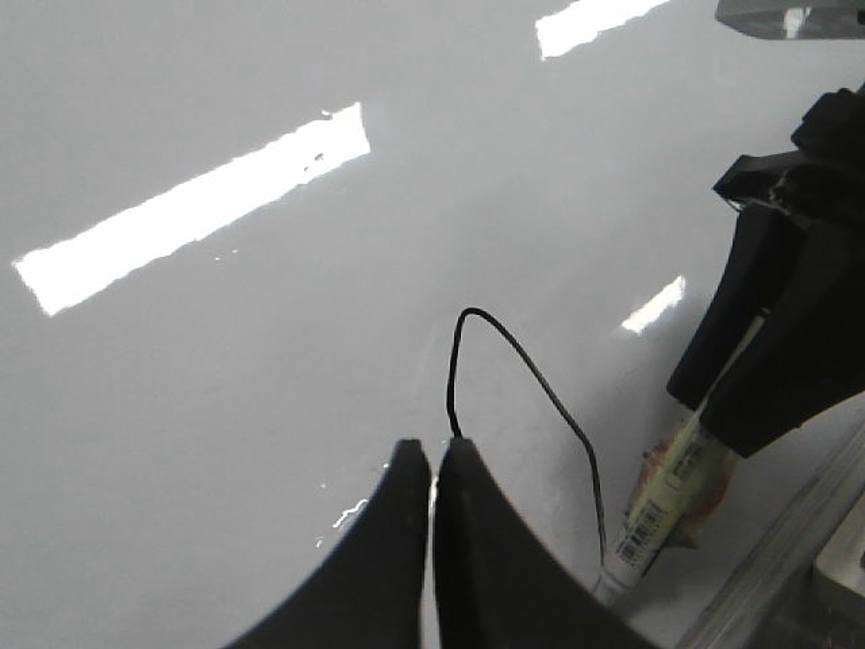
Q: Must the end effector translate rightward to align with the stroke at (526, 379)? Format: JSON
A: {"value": true}
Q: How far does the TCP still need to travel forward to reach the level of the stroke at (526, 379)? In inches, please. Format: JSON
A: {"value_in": 5.8}
